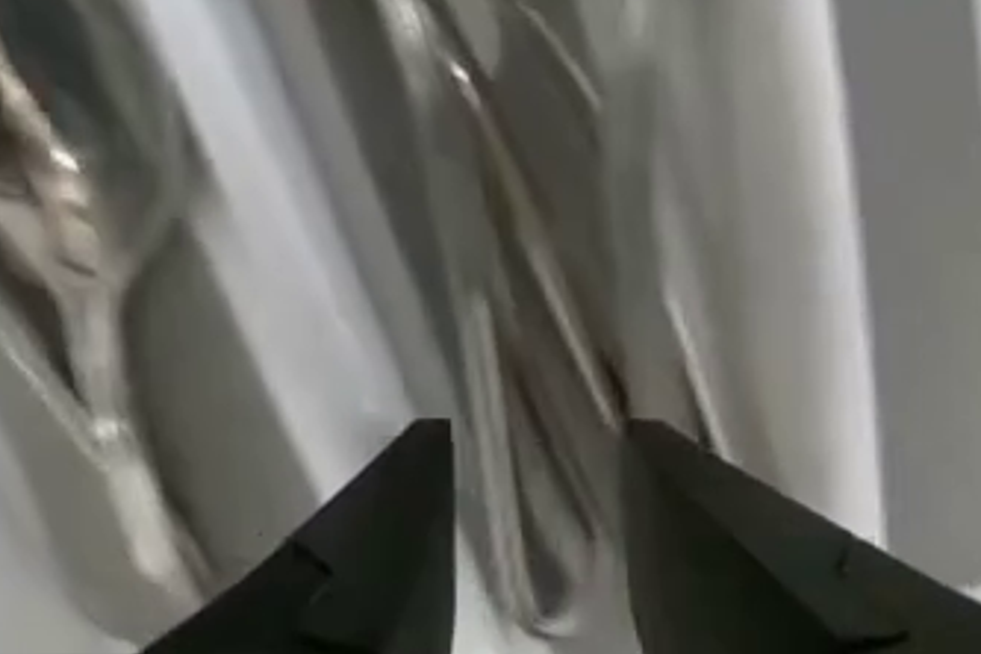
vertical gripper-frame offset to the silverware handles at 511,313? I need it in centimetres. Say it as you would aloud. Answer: One centimetre up.
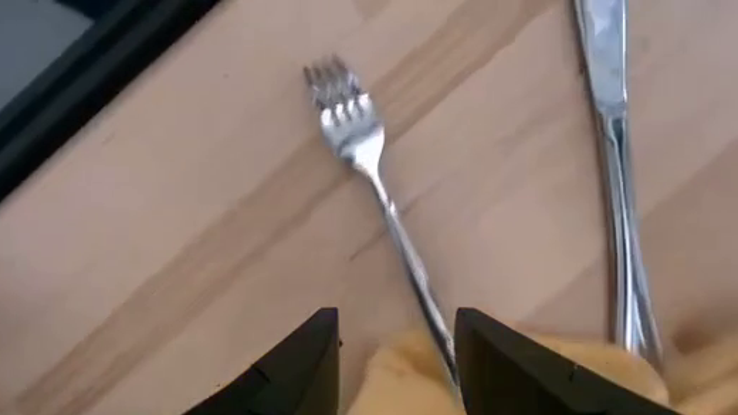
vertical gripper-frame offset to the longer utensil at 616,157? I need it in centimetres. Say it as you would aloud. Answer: Three centimetres up.
